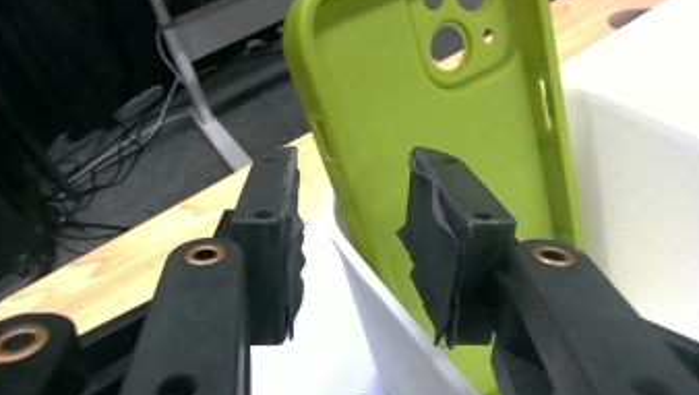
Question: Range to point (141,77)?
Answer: About 181.8cm

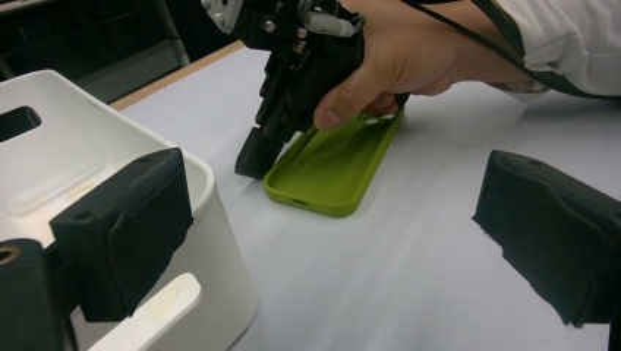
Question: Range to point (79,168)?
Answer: About 30.3cm

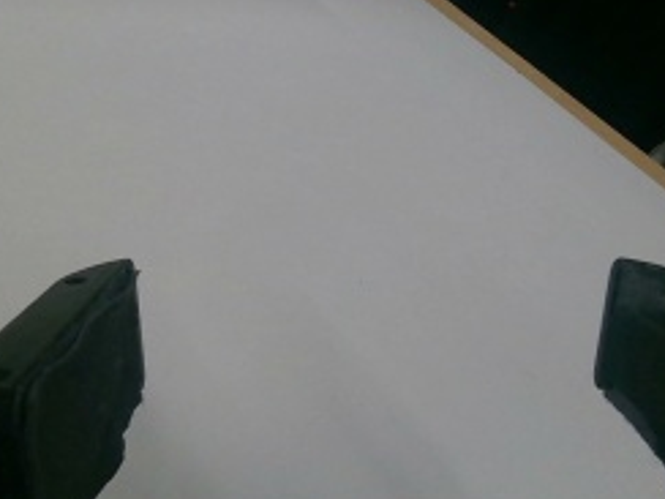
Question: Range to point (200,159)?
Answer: About 23.0cm

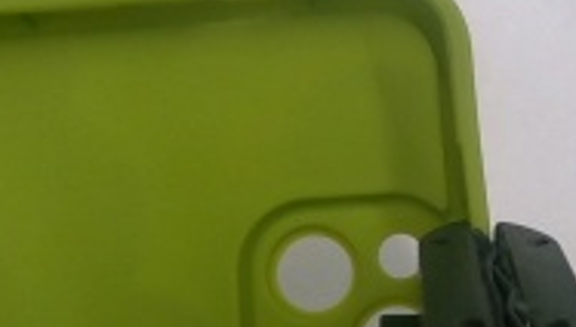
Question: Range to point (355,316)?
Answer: About 10.3cm

